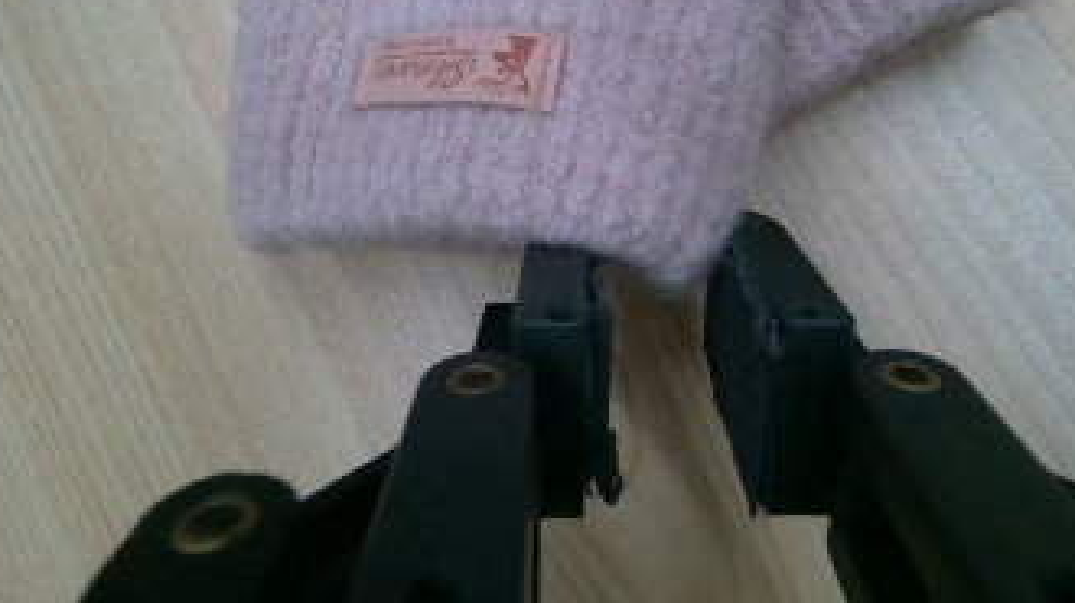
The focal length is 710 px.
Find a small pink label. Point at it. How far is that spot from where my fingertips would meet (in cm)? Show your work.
Where the fingertips would meet: at (644, 256), depth ≈ 11.2 cm
Small pink label: at (490, 66), depth ≈ 10.0 cm
Forward = object depth - fingertip depth = 10.0 - 11.2 = -1.2 cm
Right of the fingertips ≈ -2.3 cm
Down from the fingertips ≈ -2.7 cm
Straight-line distance = sqrt(forward^2 + right^2 + down^2) = sqrt((-1.2)^2 + (-2.3)^2 + (-2.7)^2) = 3.7 cm
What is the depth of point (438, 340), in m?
0.121
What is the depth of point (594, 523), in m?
0.116
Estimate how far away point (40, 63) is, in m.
0.134
